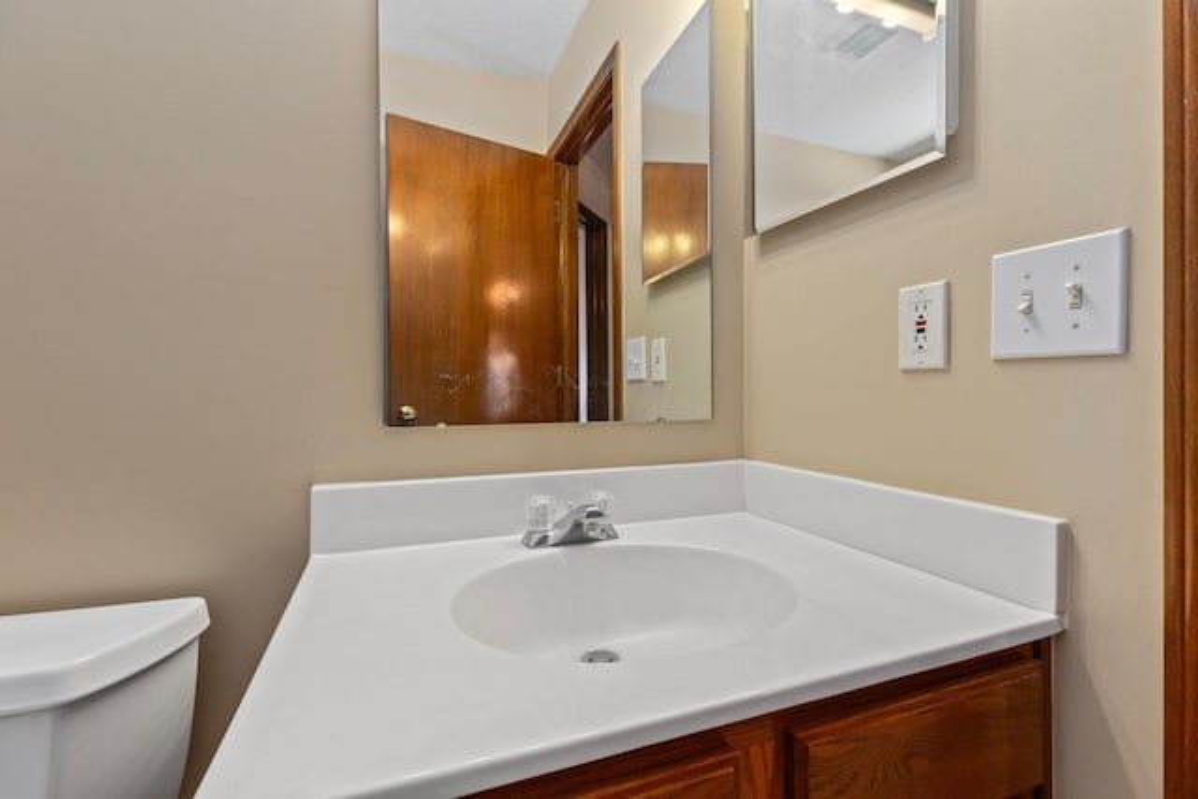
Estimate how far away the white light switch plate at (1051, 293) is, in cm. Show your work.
Opposite edges: (990, 293), (1128, 293)
Actual size ~ 14.2 cm
Apparent size = 1128 - 990 = 138 px
Focal length ~ 570 px
Distance from the camera = focal length * actual size / apparent size = 570 * 14.2 / 138 = 58.7 cm
